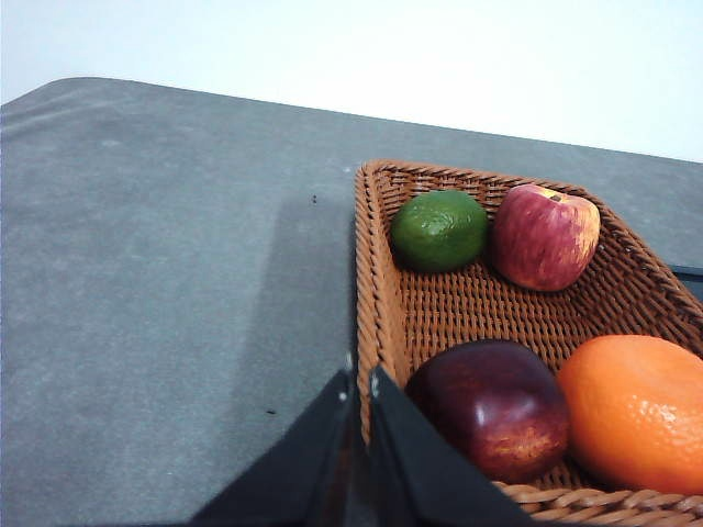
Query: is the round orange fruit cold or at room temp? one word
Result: Unknown
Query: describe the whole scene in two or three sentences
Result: A brown woven basket sits on the right side of a grey surface, holding four fruit-like items: a green one, a red-yellow one, a dark purplish-red one and an orange one. Dark gripper fingers are visible at the bottom of the frame. The rest of the grey surface is mostly empty, with a plain white background behind it.
Query: Is the basket near (483, 313) more than 0.2 m from where the picture was taken?
Result: Yes.
Query: the red-yellow apple near (544, 235) vs the plum near (494, 407), which is further away
Tell me briefly.
Result: It's the red-yellow apple.
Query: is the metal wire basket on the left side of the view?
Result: No, the basket is woven wicker-style and it's on the right.
